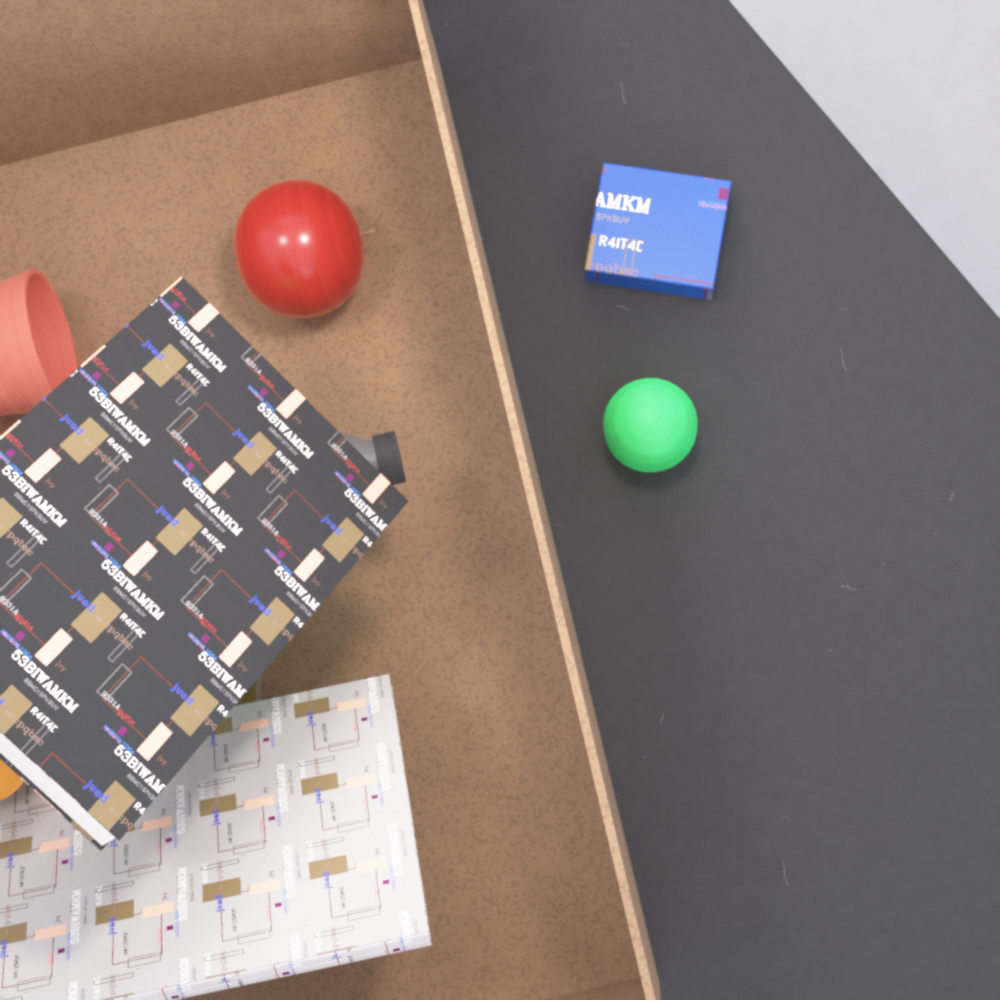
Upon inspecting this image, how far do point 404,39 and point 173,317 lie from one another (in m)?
0.289

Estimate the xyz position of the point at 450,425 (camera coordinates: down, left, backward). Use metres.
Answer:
(-0.047, 0.031, -1.057)

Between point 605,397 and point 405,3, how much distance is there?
268 millimetres

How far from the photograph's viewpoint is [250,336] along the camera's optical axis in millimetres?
1076

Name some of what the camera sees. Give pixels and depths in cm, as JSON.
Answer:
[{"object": "ball", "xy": [650, 425], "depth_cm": 99.3}, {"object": "box", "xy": [657, 231], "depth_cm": 104.1}]

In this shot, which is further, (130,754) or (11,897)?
(11,897)

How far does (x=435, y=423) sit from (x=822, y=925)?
0.383 m

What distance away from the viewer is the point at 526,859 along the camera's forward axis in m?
1.014

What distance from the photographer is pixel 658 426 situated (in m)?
0.993

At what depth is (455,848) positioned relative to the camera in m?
1.018

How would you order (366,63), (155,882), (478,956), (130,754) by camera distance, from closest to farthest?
(130,754), (155,882), (478,956), (366,63)

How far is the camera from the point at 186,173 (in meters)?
1.096

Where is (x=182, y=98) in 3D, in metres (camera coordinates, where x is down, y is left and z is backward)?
(-0.255, 0.201, -1.072)

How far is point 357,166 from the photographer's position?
1.088 m

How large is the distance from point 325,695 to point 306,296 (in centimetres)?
24.7

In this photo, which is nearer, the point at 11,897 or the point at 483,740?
the point at 11,897

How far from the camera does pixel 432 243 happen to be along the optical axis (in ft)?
3.531

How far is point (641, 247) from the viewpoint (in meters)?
1.040
